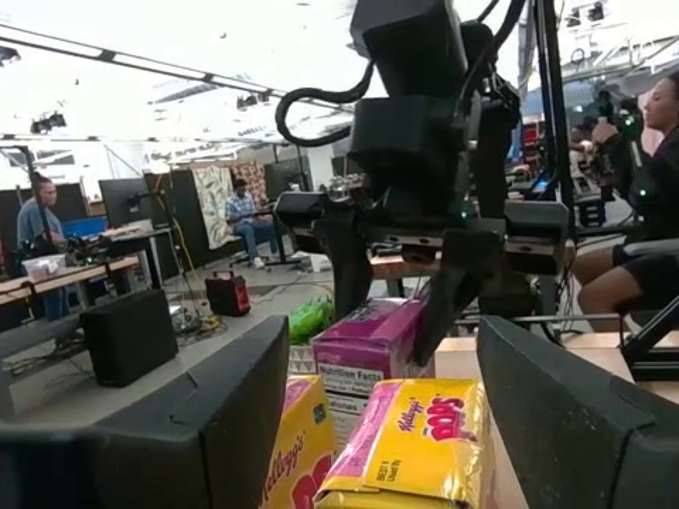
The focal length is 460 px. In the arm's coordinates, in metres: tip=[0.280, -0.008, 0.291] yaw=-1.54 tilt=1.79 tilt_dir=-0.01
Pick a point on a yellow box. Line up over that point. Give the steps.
Yellow box: pixel (306, 439)
Spot straight below the gripper: (412, 491)
Offset right in the image ≈ -0.038 m
Offset up in the image ≈ 0.075 m
Image right, in the arm's axes = (cos(yaw), sin(yaw)) = (cos(-1.54), sin(-1.54)) = (0.031, -1.000)
Image up, in the arm's axes = (-sin(yaw), cos(yaw)) = (1.000, 0.031)
Move = offset right · image right + offset up · image up = -0.038 · (0.031, -1.000) + 0.075 · (1.000, 0.031) = (0.074, 0.040) m
Goal = tip + move = (0.280, -0.008) + (0.074, 0.040) = (0.354, 0.032) m
Length of the move = √(0.074² + 0.040²) = 0.084 m
Lined up already (within 0.02 m)? 0.084 ≥ 0.02, so no
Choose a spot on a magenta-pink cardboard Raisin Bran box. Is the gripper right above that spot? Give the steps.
Magenta-pink cardboard Raisin Bran box: pixel (362, 348)
Spot straight below the gripper: (412, 491)
Offset right in the image ≈ -0.009 m
Offset up in the image ≈ 0.121 m
Image right, in the arm's axes = (cos(yaw), sin(yaw)) = (cos(-1.54), sin(-1.54)) = (0.031, -1.000)
Image up, in the arm's axes = (-sin(yaw), cos(yaw)) = (1.000, 0.031)
Move = offset right · image right + offset up · image up = -0.009 · (0.031, -1.000) + 0.121 · (1.000, 0.031) = (0.121, 0.013) m
Goal = tip + move = (0.280, -0.008) + (0.121, 0.013) = (0.401, 0.005) m
Length of the move = √(0.121² + 0.013²) = 0.122 m
Lined up (within 0.02 m)? 0.122 ≥ 0.02, so no
